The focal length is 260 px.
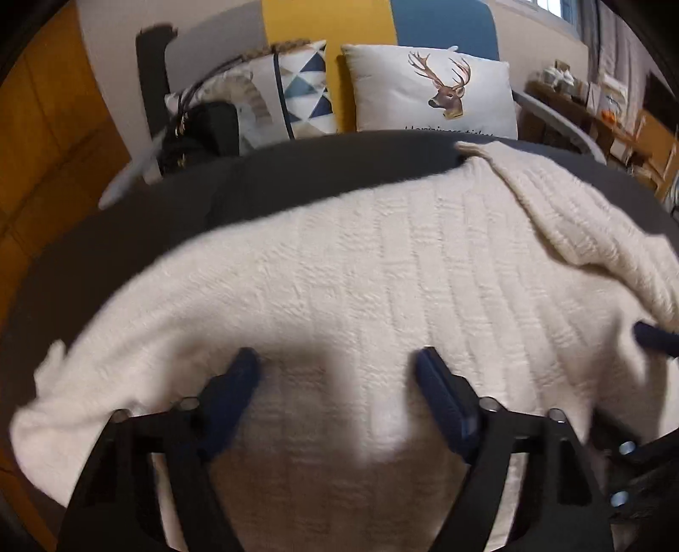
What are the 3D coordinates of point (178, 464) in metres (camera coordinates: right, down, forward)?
(-0.040, 0.046, 0.046)

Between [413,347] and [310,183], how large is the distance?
0.18m

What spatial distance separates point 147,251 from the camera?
216 mm

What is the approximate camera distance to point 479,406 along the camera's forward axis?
6.8 centimetres

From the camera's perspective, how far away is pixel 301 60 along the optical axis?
47.8 centimetres

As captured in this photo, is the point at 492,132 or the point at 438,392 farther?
the point at 492,132

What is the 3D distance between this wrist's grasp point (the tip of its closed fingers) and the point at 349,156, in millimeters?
208

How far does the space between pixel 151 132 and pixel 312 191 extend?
3.294 feet

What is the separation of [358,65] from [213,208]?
0.60 metres

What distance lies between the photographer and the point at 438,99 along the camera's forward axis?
51.5cm

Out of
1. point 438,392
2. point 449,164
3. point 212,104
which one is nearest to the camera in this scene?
point 438,392

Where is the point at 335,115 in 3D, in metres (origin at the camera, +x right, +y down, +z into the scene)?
(0.000, -0.470, 0.622)

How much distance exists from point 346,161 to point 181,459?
26.6 centimetres

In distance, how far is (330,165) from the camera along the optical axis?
0.802ft

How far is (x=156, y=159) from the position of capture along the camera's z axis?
0.59 metres

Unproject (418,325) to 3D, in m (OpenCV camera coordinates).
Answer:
(0.040, 0.020, 0.120)

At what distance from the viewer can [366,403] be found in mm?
100

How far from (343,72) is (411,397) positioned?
79.0 cm

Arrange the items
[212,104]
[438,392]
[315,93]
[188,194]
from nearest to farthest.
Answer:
[438,392], [188,194], [212,104], [315,93]

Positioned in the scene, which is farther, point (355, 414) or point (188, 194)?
point (188, 194)

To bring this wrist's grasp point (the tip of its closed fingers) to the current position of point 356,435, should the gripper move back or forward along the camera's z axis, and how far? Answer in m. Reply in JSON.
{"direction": "back", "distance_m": 0.038}

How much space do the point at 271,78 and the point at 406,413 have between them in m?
0.73

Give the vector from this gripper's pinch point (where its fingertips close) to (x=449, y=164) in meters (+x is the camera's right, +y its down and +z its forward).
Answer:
(0.114, -0.153, 0.093)

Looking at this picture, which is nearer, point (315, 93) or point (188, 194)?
point (188, 194)

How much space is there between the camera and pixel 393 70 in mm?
493

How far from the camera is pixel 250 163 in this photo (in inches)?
10.88

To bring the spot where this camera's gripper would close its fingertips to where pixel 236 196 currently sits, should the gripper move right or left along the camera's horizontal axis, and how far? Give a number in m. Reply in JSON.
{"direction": "left", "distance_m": 0.099}
